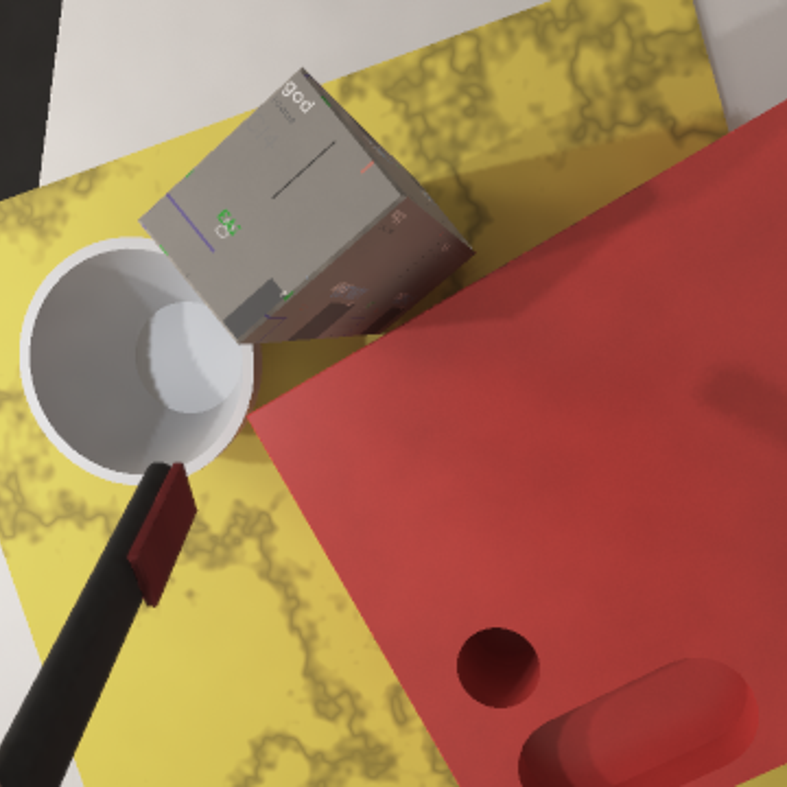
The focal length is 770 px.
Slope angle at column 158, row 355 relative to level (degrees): 0
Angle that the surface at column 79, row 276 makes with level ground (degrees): 77
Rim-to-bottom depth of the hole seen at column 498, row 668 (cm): 3.5
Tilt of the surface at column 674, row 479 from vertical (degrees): 90
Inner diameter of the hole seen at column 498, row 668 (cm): 2.4
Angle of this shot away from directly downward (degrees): 13
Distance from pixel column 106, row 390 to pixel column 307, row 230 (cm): 16.7
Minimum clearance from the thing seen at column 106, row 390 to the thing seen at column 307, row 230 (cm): 2.2
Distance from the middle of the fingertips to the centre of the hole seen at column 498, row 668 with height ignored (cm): 7.7
